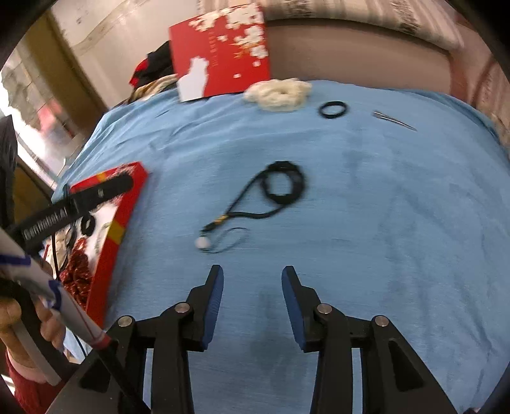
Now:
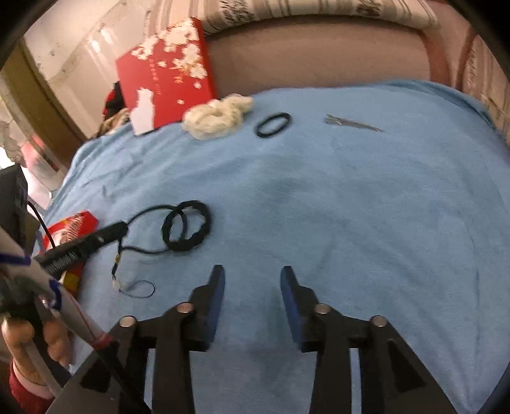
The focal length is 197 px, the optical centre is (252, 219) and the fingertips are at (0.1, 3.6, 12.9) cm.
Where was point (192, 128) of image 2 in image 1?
[258, 100]
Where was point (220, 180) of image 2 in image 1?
[300, 144]
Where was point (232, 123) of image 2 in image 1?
[296, 102]
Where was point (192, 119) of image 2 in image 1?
[259, 92]
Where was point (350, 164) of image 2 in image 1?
[398, 150]
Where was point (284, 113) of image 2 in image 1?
[340, 101]
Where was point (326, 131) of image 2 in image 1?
[375, 122]
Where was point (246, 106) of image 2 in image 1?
[309, 90]
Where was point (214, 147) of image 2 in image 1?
[282, 119]
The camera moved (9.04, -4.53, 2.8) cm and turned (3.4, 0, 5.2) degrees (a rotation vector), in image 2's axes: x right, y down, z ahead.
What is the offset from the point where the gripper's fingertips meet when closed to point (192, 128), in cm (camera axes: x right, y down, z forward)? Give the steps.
In image 1: (258, 100)
Lens distortion: too large to triangulate
Depth ≈ 28.0 cm
Right of the camera ≈ -9.5 cm
Down from the camera ≈ -14.6 cm
Offset = (right, down, depth) − fingertips = (-9.5, -14.6, 28.0) − (0.1, 3.6, 12.9) = (-9.6, -18.2, 15.1) cm
Between the fingers? no
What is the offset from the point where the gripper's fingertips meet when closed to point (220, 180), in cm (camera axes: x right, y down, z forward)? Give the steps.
In image 1: (300, 144)
Lens distortion: small
With the camera's turn undone = (300, 144) rotated by (-3.4, 0, -5.2) degrees = (293, 153)
Parallax in x = 293 − 220 = 73 px
Pixels from centre = 293 − 252 = 41 px
Depth = (focal length × move right − pixels from centre × move ahead) / parallax = (197 × 9.04 − 41 × 2.8) / 73 = (1780.88 − 114.8) / 73 = 1666.08 / 73 = 22.8 cm
Right of the camera = (x − centre x) × depth / focal length = (220 − 252) × 22.8 / 197 = -3.7 cm
Down from the camera = (y − centre y) × depth / focal length = (180 − 219) × 22.8 / 197 = -4.5 cm
Offset = (right, down, depth) − fingertips = (-3.7, -4.5, 22.8) − (0.1, 3.6, 12.9) = (-3.8, -8.1, 9.9) cm
Between the fingers? no
